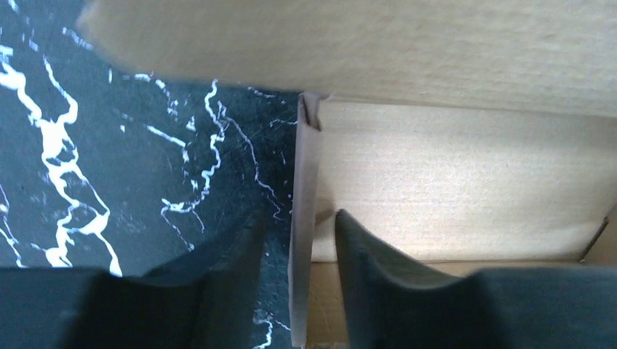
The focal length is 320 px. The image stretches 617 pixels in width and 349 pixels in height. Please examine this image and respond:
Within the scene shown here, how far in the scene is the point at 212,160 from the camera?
0.473 ft

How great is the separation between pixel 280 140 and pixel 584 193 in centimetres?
16.2

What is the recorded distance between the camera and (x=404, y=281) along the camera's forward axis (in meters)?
0.06

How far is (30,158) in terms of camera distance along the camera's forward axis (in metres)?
0.14

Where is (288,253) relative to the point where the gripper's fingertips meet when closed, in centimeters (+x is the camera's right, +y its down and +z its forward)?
(-0.5, 2.3, 2.1)

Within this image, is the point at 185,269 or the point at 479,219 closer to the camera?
the point at 185,269

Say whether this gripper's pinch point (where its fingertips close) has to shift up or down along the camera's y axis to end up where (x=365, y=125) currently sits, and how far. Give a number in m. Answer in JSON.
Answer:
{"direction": "up", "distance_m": 0.041}

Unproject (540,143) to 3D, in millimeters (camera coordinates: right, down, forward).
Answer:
(114, -16, 148)

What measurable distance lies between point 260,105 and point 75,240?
119mm

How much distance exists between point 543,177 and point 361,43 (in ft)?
0.47

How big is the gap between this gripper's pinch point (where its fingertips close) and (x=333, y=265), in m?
0.04

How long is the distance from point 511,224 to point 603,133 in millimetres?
59

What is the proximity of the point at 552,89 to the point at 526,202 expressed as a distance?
0.344 ft

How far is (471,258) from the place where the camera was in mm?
178

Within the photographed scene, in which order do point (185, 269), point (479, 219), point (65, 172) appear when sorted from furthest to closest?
point (479, 219) > point (65, 172) > point (185, 269)

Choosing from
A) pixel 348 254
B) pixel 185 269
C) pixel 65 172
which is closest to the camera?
pixel 185 269

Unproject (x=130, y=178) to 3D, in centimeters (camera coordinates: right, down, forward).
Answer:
(-8.0, 0.0, 14.5)

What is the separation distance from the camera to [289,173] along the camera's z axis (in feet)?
0.49

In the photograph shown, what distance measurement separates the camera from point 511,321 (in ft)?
0.10

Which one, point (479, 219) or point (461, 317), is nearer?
point (461, 317)

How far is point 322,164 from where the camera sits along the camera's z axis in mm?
146

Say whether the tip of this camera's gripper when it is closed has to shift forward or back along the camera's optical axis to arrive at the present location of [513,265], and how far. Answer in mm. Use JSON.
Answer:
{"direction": "forward", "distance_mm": 32}

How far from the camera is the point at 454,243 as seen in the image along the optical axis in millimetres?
172

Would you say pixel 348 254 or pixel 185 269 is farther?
pixel 348 254

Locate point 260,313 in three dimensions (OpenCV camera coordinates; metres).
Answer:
(-0.026, 0.082, 0.189)

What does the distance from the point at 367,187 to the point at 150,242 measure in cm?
11.4

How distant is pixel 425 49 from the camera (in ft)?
0.23
